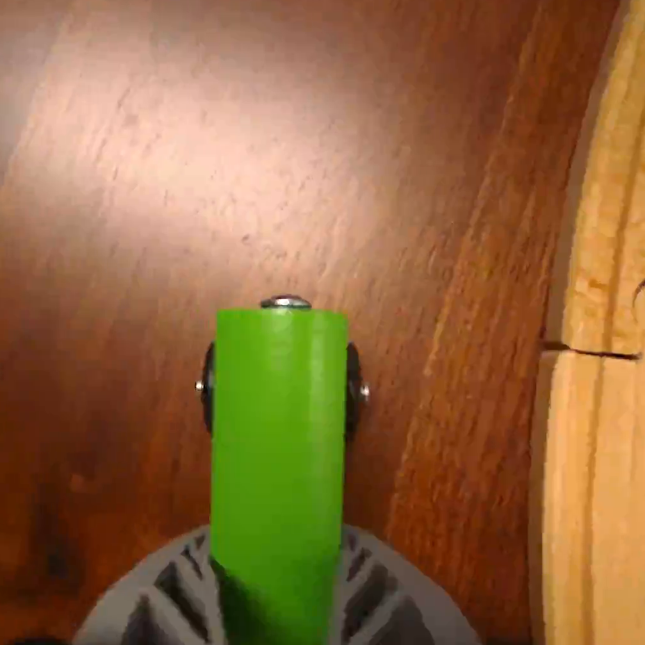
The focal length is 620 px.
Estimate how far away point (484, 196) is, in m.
0.131
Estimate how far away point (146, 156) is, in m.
0.133
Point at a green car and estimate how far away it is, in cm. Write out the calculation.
Location: (278, 446)
Opposite edges: (210, 512), (342, 532)
Size in the image = sqrt((342 - 210)^2 + (532 - 512)^2) = 134 px
True size ≈ 2.3 cm
Distance = focal length * true size / size in the image = 620 * 2.3 / 134 = 10.6 cm
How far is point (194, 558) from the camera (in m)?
0.108
